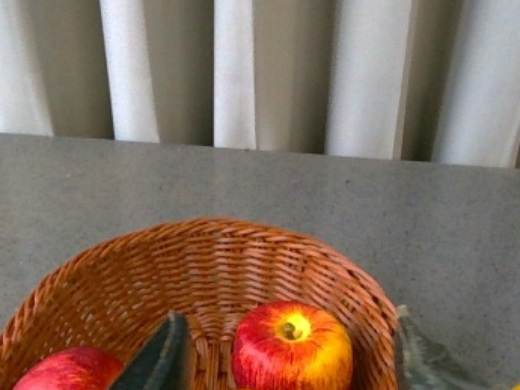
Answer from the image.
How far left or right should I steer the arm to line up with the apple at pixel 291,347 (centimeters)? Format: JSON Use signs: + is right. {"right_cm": 2.4}
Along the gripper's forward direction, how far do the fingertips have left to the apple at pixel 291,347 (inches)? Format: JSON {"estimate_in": 6.5}
